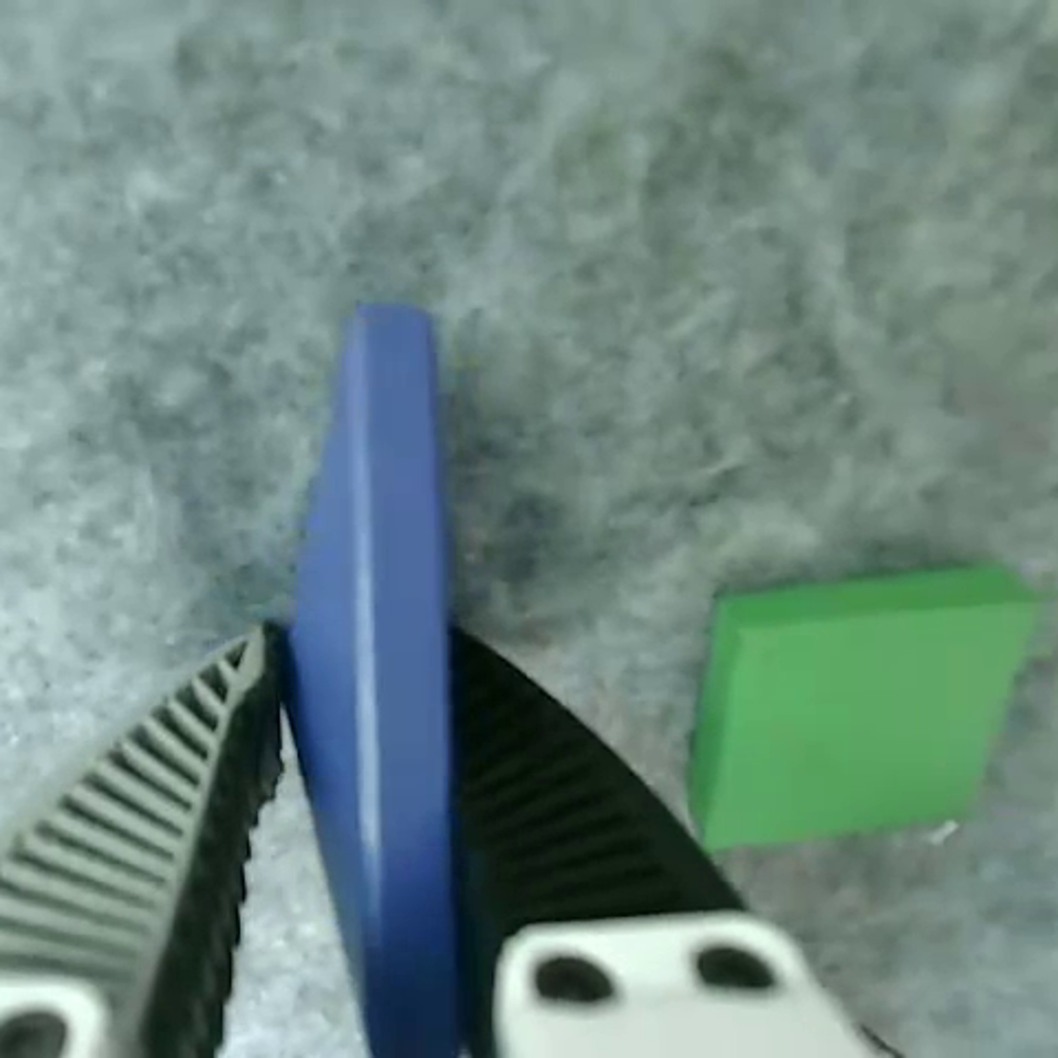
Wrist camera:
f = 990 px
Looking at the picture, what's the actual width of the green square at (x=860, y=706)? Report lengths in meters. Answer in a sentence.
To grasp the green square at (x=860, y=706), the gripper must open about 0.036 m.
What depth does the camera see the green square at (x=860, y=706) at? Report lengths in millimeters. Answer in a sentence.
The green square at (x=860, y=706) sits 119 mm from the camera.
